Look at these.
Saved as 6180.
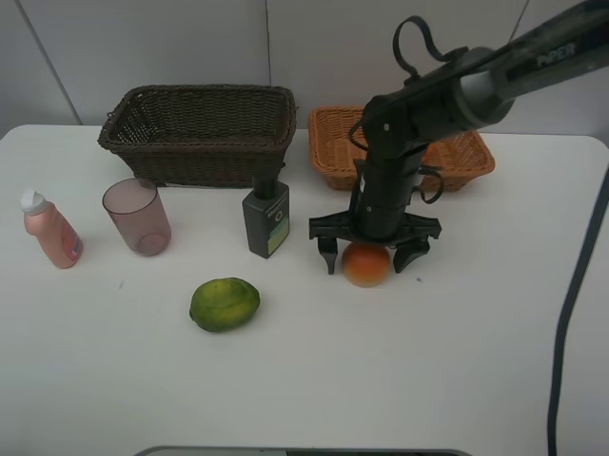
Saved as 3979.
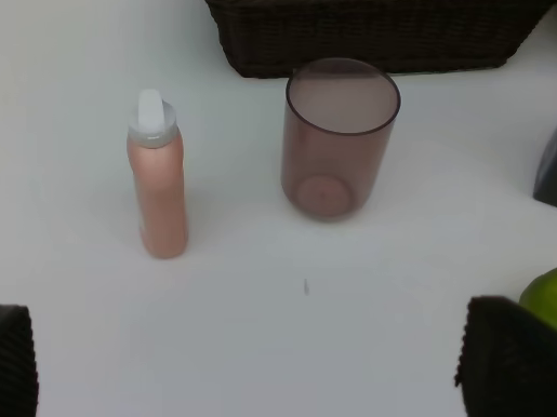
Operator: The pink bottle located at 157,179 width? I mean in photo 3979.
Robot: Probably around 0.029 metres.
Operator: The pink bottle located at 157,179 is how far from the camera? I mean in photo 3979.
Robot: Close to 0.381 metres.
